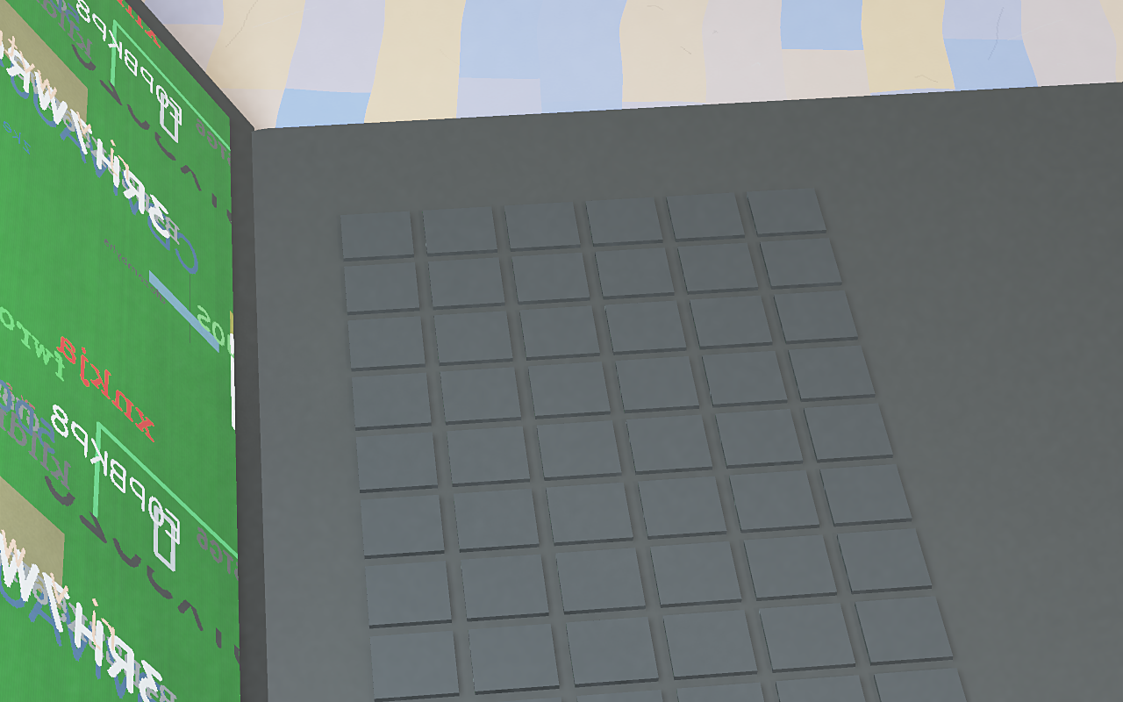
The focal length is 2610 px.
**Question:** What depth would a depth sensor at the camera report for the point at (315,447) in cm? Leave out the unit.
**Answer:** 54.6

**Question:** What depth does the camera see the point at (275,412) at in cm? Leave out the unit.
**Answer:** 55.3

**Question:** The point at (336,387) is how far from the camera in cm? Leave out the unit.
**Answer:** 56.0

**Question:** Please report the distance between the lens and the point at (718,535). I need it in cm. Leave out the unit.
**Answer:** 52.7

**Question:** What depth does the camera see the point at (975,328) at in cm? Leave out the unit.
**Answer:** 57.7

